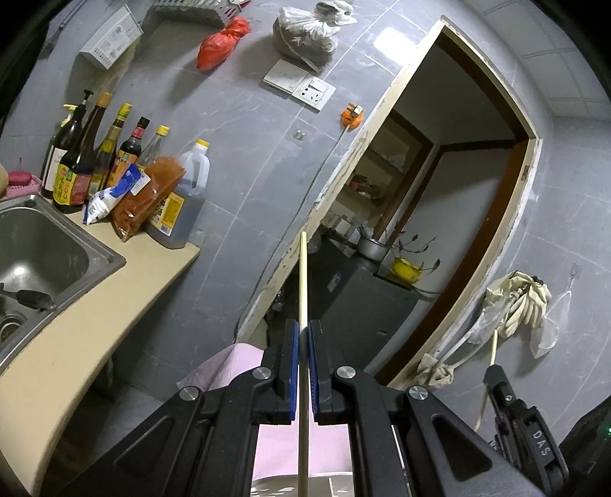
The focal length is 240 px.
Say the depth of the open doorway located at <420, 229>. -> 1.53 m
what is distance of the spot at pixel <402, 198> to the camera -> 1.82 m
Which is farther out, the spot at pixel <360, 245> or the spot at pixel <179, 230>? -> the spot at pixel <360, 245>
I'm wondering how far the spot at pixel <179, 230> is from the spot at pixel <403, 208>. -> 1.80 m
Camera distance of the spot at pixel <403, 208>? -> 1.81 m
Compute the norm of the vector from the open doorway located at <420, 229> to the spot at pixel <321, 150>. -> 1.27 m
what depth is the spot at pixel <426, 111> at -> 1.54 m
